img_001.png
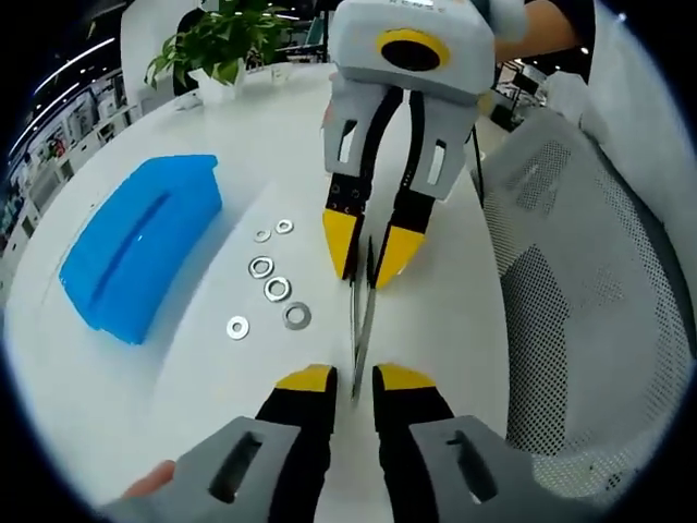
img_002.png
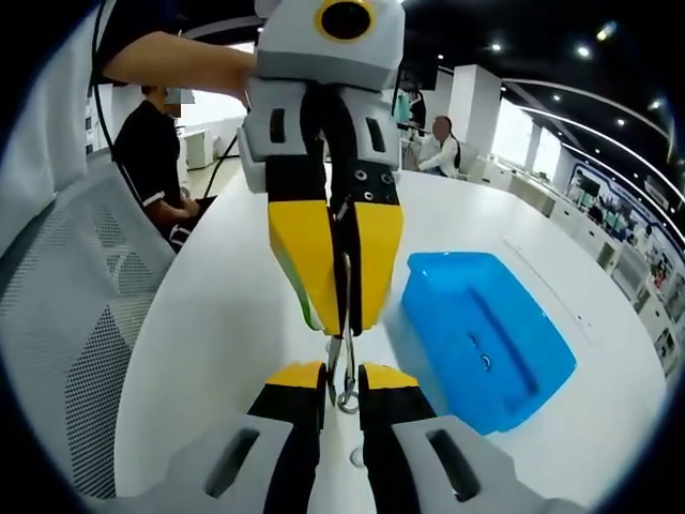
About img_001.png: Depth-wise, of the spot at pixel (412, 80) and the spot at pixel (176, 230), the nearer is the spot at pixel (412, 80).
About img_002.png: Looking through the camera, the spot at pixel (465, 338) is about 12.9 centimetres away.
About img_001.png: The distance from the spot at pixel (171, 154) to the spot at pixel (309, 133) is 24.7 centimetres.
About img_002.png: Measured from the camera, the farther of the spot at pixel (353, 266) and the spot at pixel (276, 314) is the spot at pixel (276, 314).
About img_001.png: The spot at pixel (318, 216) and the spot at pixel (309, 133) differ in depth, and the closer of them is the spot at pixel (318, 216).
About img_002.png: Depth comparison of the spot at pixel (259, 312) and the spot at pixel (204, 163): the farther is the spot at pixel (204, 163).
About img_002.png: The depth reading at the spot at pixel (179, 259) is 23.5 centimetres.
